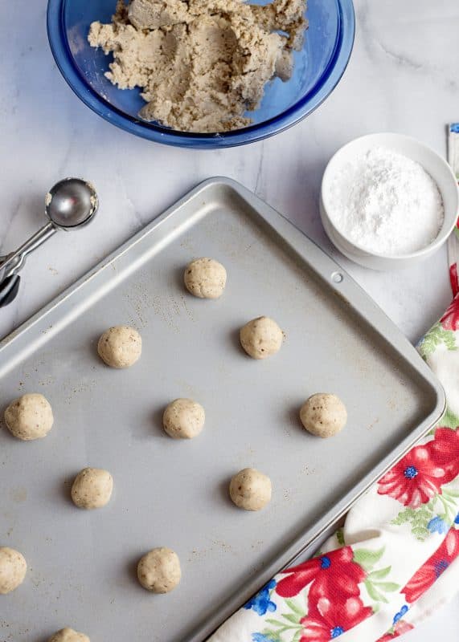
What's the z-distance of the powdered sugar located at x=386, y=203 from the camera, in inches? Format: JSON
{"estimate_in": 35.0}
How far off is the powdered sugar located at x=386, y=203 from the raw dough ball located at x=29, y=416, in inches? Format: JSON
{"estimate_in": 12.7}
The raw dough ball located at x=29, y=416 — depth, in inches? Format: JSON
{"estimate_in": 34.3}
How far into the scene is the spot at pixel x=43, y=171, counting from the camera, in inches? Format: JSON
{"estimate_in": 37.0}
